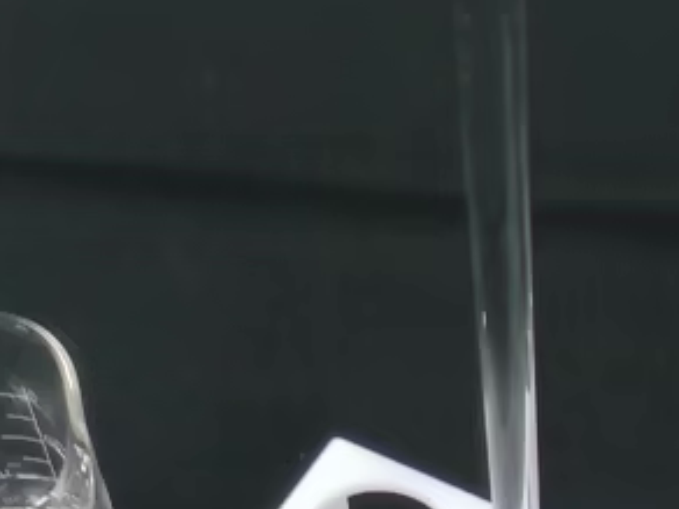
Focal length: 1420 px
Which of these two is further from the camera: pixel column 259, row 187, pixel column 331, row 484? pixel column 259, row 187
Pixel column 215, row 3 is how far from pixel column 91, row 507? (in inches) approx. 14 inches
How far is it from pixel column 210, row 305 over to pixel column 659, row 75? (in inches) approx. 8 inches
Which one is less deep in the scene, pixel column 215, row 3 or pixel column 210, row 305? pixel column 210, row 305
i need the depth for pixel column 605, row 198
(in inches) approx. 20 inches
